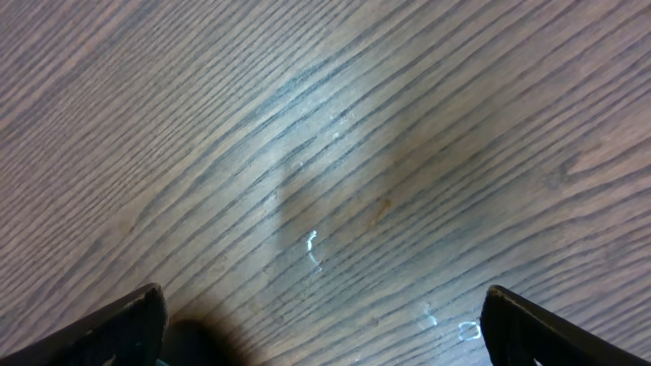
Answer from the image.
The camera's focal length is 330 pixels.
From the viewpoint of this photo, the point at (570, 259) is 0.17 m away.
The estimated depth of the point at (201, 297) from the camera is 0.20 m.
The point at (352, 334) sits 0.20 m from the camera.
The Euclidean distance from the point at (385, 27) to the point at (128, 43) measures 0.14 m.
